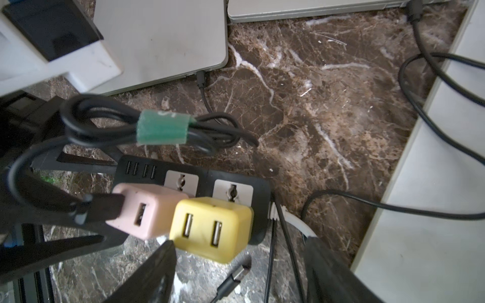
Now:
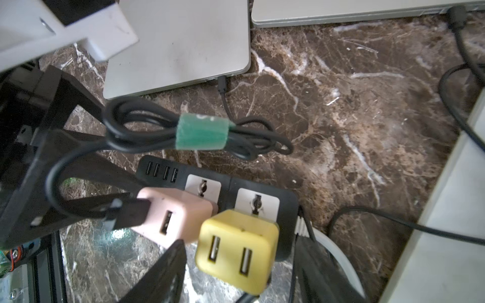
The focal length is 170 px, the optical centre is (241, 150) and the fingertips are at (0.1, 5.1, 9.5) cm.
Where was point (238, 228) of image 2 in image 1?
[210, 204]
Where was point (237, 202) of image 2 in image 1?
[214, 193]
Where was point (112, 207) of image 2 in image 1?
[83, 201]
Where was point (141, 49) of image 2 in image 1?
[121, 48]
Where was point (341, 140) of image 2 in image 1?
[313, 129]
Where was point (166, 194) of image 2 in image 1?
[140, 188]
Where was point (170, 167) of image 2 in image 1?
[149, 165]
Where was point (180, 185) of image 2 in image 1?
[159, 181]
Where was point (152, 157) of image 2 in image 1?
[131, 156]
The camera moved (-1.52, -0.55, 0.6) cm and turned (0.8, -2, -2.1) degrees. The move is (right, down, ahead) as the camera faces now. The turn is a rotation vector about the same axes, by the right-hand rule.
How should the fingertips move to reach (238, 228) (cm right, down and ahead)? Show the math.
In image 1: (210, 204)
Lens distortion: small
Without the rotation = (210, 204) rotated by (-0.8, 2, 2.1) degrees = (214, 205)
Disparity in x = 214 - 238 = -24 px
Pixels from centre = 214 - 241 = -27 px
Depth = (focal length * move right - pixels from centre * move ahead) / disparity = (170 * (-1.52) - (-27) * 0.6) / (-24) = (-258.4 - (-16.2)) / (-24) = -242.2 / (-24) = 10.1 cm
Right of the camera: about -0.1 cm
Down from the camera: about 4.3 cm
Offset = (right, down, depth) - fingertips = (-0.1, 4.3, 10.1) - (0.1, 5.1, 9.5) = (-0.2, -0.8, 0.6) cm
Would the fingertips close on that exact spot? maybe
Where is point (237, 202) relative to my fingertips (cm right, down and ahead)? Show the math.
In image 1: (214, 193)
Lens distortion: small
Without the rotation = (214, 193) rotated by (-0.8, 2, 2.1) degrees = (218, 194)
Disparity in x = 218 - 237 = -19 px
Pixels from centre = 218 - 241 = -23 px
Depth = (focal length * move right - pixels from centre * move ahead) / disparity = (170 * (-1.52) - (-23) * 0.6) / (-19) = (-258.4 - (-13.8)) / (-19) = -244.6 / (-19) = 12.9 cm
Right of the camera: about -0.3 cm
Down from the camera: about 3.6 cm
Offset = (right, down, depth) - fingertips = (-0.3, 3.6, 12.9) - (0.1, 5.1, 9.5) = (-0.4, -1.5, 3.4) cm
Would the fingertips close on that exact spot? no
